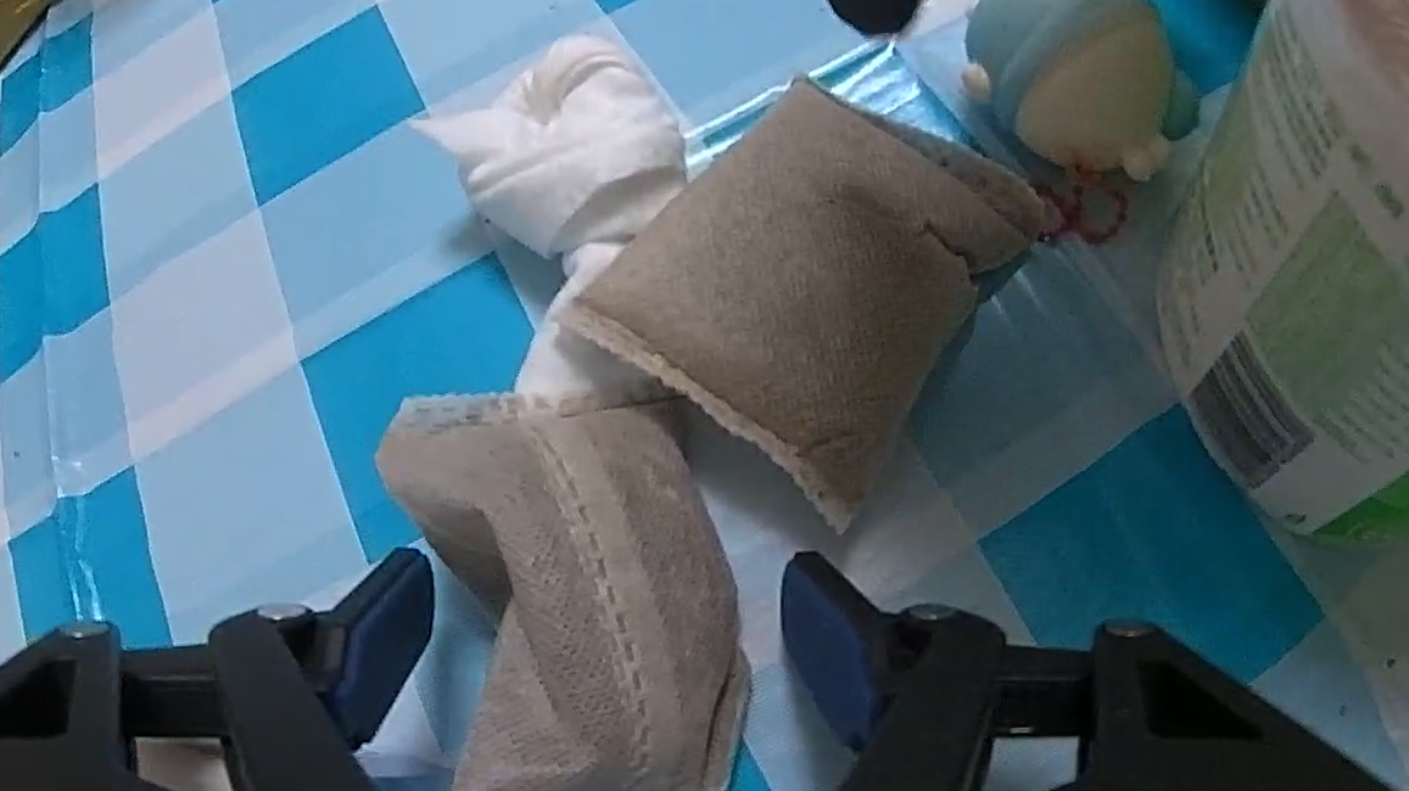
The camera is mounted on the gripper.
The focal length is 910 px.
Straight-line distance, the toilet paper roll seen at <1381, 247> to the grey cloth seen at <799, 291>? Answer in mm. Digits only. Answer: 101
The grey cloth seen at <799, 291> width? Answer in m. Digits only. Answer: 0.057
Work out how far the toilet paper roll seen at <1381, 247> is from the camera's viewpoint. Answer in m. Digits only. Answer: 0.085
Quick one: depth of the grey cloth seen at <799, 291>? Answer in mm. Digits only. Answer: 162
